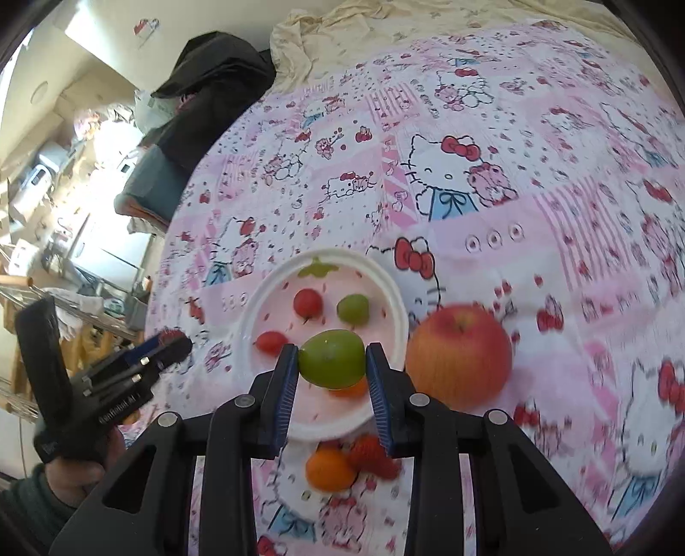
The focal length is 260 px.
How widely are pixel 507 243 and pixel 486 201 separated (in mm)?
50

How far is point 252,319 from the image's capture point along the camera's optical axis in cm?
30.6

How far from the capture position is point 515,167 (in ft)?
0.677

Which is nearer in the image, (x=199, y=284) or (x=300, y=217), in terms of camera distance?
(x=300, y=217)

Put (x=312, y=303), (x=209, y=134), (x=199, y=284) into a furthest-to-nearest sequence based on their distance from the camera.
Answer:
(x=209, y=134) > (x=199, y=284) > (x=312, y=303)

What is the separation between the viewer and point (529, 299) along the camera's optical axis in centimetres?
17.1

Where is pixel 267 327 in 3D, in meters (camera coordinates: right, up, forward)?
(-0.077, -0.052, 0.306)

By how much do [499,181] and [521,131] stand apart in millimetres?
97

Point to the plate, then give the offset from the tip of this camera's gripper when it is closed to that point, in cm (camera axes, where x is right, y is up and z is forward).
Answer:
(253, 325), offset (-9.5, -1.3, 17.5)

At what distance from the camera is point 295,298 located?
11.07 inches

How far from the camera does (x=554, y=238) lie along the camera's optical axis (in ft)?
0.544

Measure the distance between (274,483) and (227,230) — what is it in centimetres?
38.1

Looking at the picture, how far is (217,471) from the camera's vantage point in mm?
48

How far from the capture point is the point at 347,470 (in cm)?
17.9

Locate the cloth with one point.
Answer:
[557,223]

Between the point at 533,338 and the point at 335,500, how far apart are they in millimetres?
219

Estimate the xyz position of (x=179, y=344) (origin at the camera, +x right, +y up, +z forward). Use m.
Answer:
(-0.130, -0.051, 0.194)

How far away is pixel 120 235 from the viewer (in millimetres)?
1984

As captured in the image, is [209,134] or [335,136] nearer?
[335,136]
